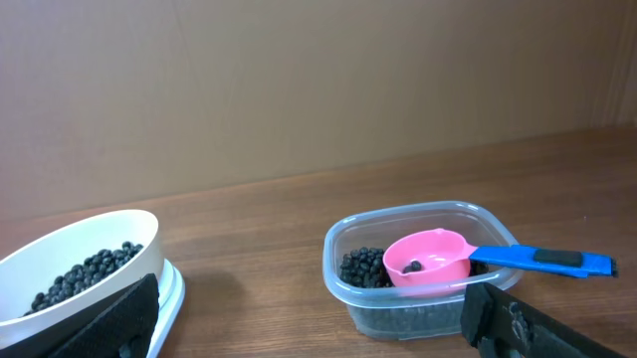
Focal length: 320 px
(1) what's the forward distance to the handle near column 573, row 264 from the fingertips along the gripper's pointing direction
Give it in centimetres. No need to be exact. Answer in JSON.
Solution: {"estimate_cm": 9}
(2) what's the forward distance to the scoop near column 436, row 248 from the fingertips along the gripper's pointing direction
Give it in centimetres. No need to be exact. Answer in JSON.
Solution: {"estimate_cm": 18}
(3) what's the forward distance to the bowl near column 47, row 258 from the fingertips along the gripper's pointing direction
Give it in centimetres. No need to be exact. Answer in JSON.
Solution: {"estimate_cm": 22}
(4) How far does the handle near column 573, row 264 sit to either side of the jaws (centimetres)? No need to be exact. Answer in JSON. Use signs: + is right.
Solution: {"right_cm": 17}
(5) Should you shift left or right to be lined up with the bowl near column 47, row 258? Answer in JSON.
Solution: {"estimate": "left"}
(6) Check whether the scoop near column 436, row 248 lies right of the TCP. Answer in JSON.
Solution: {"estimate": true}
